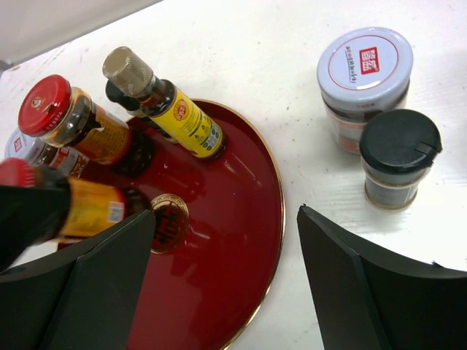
(1) How far must the jaws travel forward to reach the level of the red-capped jar at [59, 113] (millimetres)?
Solution: Along the tool axis, the red-capped jar at [59, 113] sits beyond the tool tip by 133 mm.
(2) How far does the TCP still need to travel forward to reach the level of the slim amber bottle at [166, 105] (millimetres)?
Solution: The approach-axis offset between the TCP and the slim amber bottle at [166, 105] is 123 mm.
(3) Sideways, where's the red-capped jar at [59, 113] compared to the fingertips (millimetres)?
Solution: Compared with the fingertips, the red-capped jar at [59, 113] sits off to the side by 155 mm to the left.
(4) How far are the tips of the gripper jaws from the tray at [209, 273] (millimetres)?
Solution: Measured from the fingertips, the tray is 163 mm away.
(5) Looking at the image, does the slim amber bottle at [166, 105] sit to the right of the end effector? Return a boolean.
Solution: False
